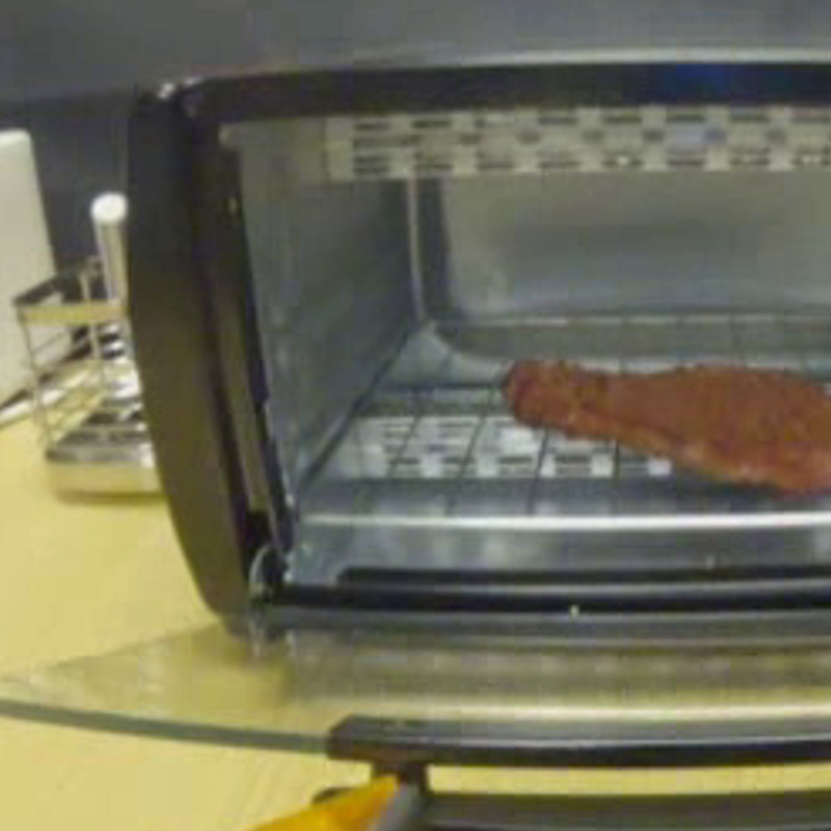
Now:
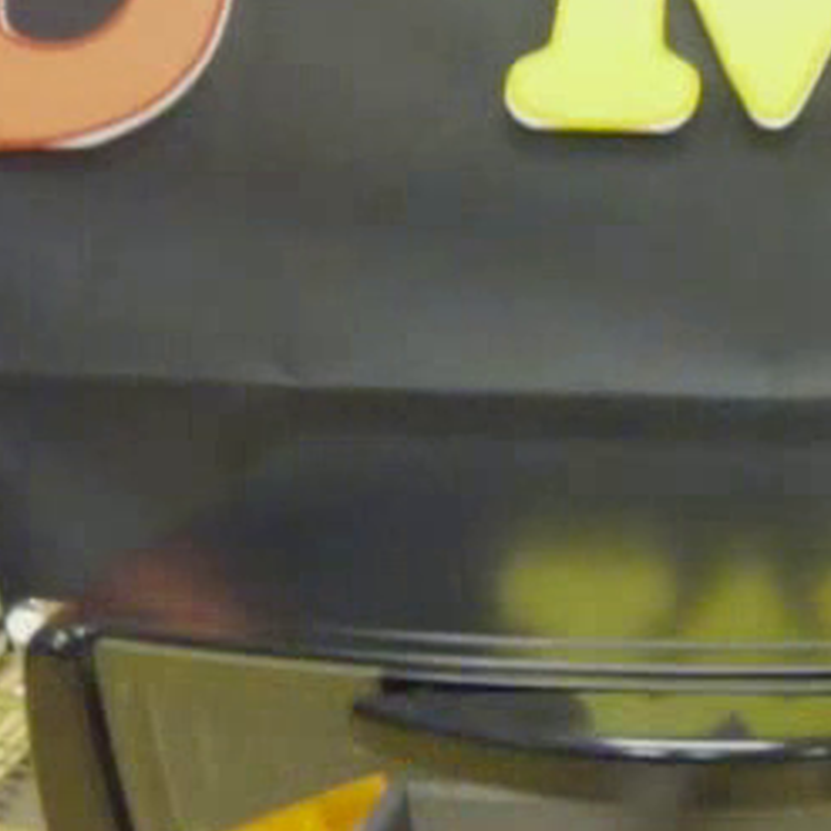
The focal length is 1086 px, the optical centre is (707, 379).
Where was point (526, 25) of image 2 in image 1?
out of view
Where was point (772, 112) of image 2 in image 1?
out of view
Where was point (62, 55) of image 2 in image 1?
out of view
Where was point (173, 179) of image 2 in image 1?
out of view
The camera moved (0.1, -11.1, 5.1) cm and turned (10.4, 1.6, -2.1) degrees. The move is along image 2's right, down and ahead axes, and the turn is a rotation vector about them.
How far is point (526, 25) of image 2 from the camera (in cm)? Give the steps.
Same point in image 1: out of view, so can't triangulate
Depth ≈ 59.4 cm
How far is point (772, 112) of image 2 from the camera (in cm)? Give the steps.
Same point in image 1: out of view, so can't triangulate
Depth ≈ 61.3 cm
